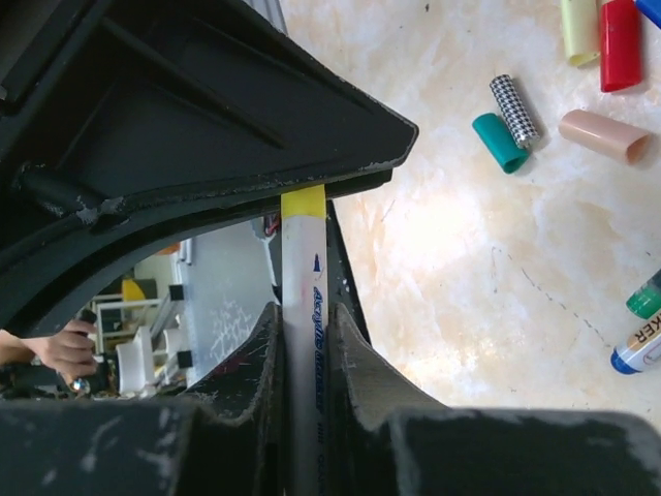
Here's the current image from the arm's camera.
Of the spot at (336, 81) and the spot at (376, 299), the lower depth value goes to the spot at (336, 81).
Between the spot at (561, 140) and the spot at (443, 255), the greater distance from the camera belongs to the spot at (443, 255).
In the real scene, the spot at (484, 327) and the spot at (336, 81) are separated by 16.2 centimetres, point to point.
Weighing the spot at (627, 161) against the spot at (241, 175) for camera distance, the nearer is the spot at (241, 175).
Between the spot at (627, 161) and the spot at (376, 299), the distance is 18.0 centimetres.
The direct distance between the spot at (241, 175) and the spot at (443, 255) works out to 16.9 centimetres.
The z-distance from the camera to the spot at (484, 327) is 23.1 centimetres.
